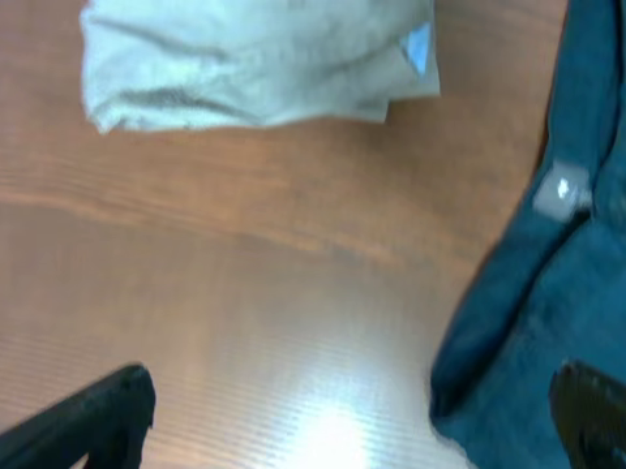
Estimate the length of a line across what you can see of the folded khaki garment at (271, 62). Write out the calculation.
Physical span ≈ 27.3 cm
Edges: (82, 66), (434, 59)
Apparent span = √((434 − 82)² + (66 − 59)²) = 352 px
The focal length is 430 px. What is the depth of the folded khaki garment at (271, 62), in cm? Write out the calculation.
Distance = focal length × physical span ÷ apparent span = 430 × 27.3 ÷ 352 = 33.3 cm
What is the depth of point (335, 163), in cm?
34.3
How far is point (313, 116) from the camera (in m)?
0.335
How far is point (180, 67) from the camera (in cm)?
31.8
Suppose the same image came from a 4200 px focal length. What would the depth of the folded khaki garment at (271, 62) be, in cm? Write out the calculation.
Distance = focal length × physical span ÷ apparent span = 4200 × 27.3 ÷ 352 = 325.7 cm
